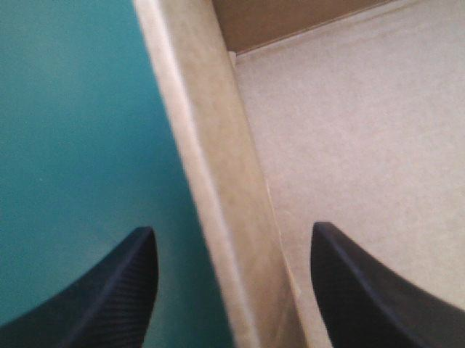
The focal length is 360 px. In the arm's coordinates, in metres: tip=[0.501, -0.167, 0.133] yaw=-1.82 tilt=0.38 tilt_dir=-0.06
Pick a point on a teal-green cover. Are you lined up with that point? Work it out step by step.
Teal-green cover: at (91, 167)
Spot straight below the gripper: (240, 225)
Gap right in the image ≈ -0.070 m
Gap up in the image ≈ 0.029 m
Image right, in the arm's axes = (cos(yaw), sin(yaw)) = (cos(-1.82), sin(-1.82)) = (-0.247, -0.969)
Image up, in the arm's axes = (-sin(yaw), cos(yaw)) = (0.969, -0.247)
Move = gap right * image right + gap up * image up = -0.070 * (-0.247, -0.969) + 0.029 * (0.969, -0.247) = (0.045, 0.061) m
New position = tip + move = (0.501, -0.167) + (0.045, 0.061) = (0.546, -0.106) m
Distance to move = sqrt(0.045^2 + 0.061^2) = 0.076 m
Lined up (within 0.02 m)? 0.076 >= 0.02, so no
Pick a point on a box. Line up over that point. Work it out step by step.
Box: at (315, 112)
Spot straight below the gripper: (240, 225)
Gap right in the image ≈ 0.035 m
Gap up in the image ≈ 0.050 m
Image right, in the arm's axes = (cos(yaw), sin(yaw)) = (cos(-1.82), sin(-1.82)) = (-0.247, -0.969)
Image up, in the arm's axes = (-sin(yaw), cos(yaw)) = (0.969, -0.247)
Move = gap right * image right + gap up * image up = 0.035 * (-0.247, -0.969) + 0.050 * (0.969, -0.247) = (0.040, -0.046) m
New position = tip + move = (0.501, -0.167) + (0.040, -0.046) = (0.541, -0.213) m
Distance to move = sqrt(0.040^2 + (-0.046)^2) = 0.061 m
Lined up before moving (within 0.02 m)? 0.061 >= 0.02, so no
